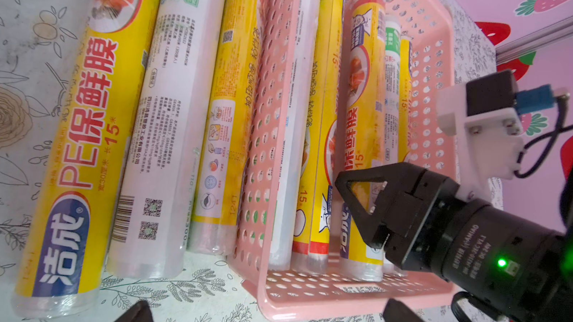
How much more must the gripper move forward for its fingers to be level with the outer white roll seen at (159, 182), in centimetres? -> roughly 7.4 cm
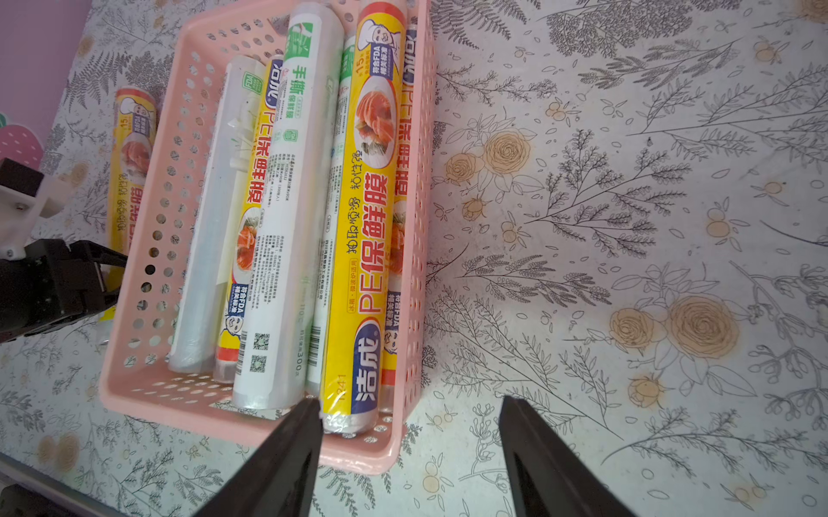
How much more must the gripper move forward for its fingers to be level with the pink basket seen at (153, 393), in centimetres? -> roughly 9.9 cm
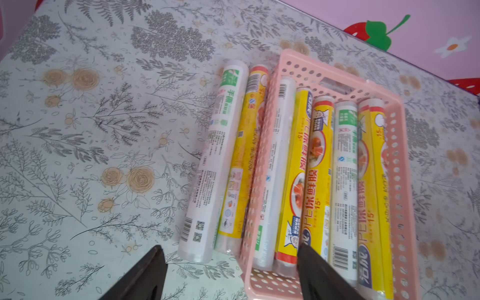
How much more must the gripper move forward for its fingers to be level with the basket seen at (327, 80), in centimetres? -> roughly 27.7 cm
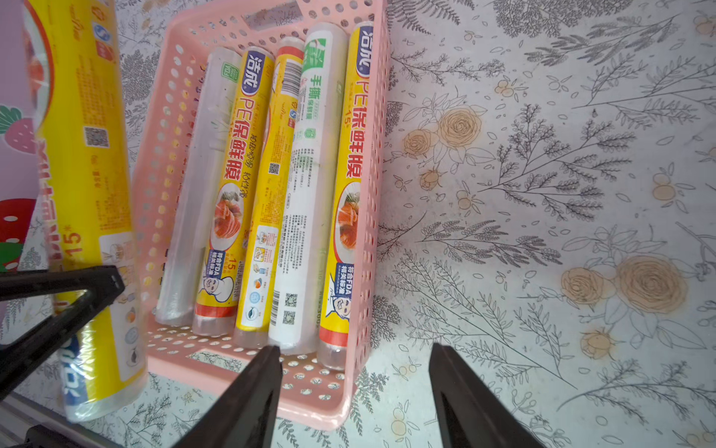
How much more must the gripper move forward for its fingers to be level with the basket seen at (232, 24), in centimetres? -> roughly 27.7 cm
